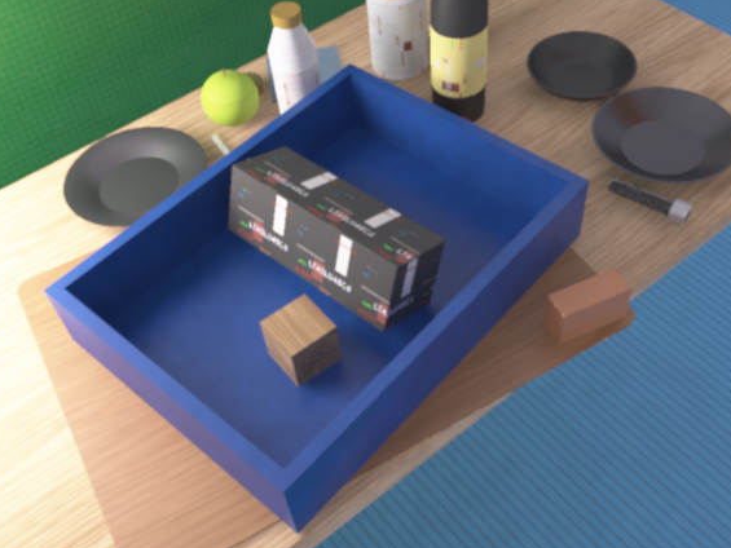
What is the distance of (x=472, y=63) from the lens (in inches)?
35.30

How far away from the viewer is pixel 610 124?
36.35 inches

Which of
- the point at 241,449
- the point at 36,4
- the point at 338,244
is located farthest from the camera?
the point at 36,4

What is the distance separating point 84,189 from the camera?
3.026ft

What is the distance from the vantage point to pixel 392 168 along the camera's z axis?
3.010ft

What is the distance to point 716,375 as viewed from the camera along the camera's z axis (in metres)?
1.809

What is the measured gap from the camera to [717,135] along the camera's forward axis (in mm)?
902

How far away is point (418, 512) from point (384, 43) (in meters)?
1.009

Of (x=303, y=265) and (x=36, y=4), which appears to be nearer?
(x=303, y=265)

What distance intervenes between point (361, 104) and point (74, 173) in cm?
32.2

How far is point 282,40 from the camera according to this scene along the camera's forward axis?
87.9 cm

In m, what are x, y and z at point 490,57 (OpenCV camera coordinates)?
(0.153, -0.264, 1.037)

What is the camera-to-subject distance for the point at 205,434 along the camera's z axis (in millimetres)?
667

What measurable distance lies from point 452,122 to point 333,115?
0.144 metres

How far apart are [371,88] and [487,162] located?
153 millimetres

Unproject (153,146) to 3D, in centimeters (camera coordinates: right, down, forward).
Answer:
(-23.8, -14.3, 96.1)

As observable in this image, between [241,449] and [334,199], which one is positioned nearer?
[241,449]

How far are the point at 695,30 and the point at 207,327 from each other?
697mm

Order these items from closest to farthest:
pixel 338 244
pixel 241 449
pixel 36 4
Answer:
pixel 241 449 < pixel 338 244 < pixel 36 4

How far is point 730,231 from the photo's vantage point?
6.764ft

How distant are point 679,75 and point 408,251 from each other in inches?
18.45

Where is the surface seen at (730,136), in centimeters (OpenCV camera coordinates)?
(38.3, -14.5, 89.0)
